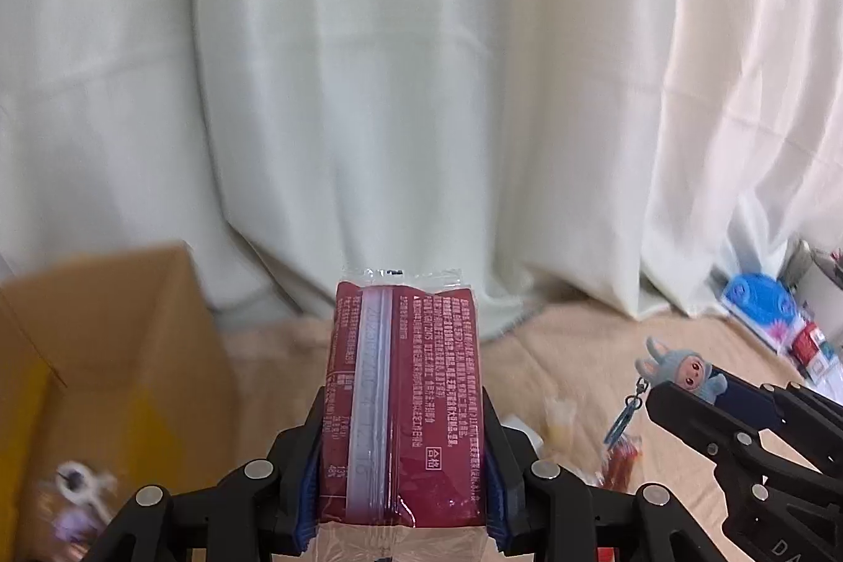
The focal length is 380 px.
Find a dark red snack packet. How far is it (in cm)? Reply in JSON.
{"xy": [403, 427], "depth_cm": 8.8}
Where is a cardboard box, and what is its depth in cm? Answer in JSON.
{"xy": [97, 362], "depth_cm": 29.8}
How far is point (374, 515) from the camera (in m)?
0.08
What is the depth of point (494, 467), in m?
0.08
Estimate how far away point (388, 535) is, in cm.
7.7
